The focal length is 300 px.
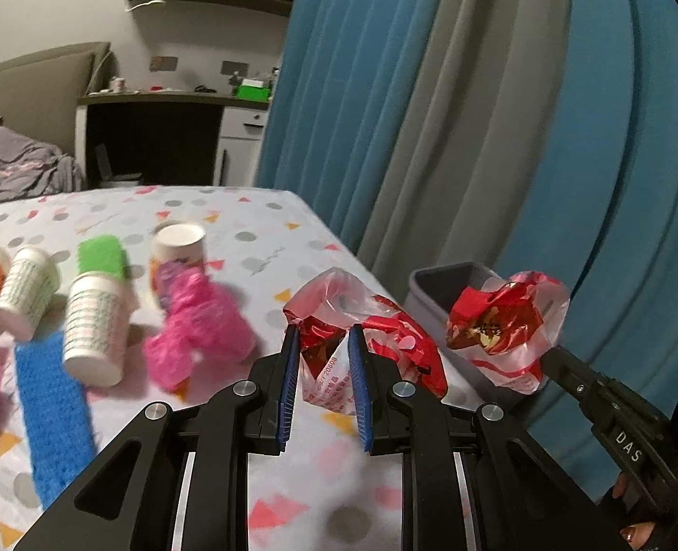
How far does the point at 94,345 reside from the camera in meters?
0.150

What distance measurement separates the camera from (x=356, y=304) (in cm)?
14.7

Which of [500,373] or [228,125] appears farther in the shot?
[228,125]

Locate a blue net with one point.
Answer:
[55,408]

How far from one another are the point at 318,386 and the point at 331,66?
925mm

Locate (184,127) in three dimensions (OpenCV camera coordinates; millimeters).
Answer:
(-757, -726, 1165)

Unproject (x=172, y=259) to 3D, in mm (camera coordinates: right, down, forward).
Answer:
(-150, -13, 234)

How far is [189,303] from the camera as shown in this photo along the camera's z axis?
190mm

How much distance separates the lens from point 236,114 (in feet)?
3.711

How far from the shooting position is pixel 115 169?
1.175m

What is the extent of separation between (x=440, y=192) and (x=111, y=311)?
539mm

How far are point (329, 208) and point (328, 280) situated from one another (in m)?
0.670

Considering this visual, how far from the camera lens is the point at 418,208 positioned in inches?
21.55

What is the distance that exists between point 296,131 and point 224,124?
0.444m

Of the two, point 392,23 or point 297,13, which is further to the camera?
point 297,13

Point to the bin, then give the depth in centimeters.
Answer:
[444, 283], 45.9 centimeters

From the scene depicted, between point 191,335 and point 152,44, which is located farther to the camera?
point 152,44

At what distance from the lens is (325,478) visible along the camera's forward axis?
0.583ft

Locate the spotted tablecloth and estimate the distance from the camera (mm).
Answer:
(256, 245), 419 mm

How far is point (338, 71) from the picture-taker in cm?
71.1
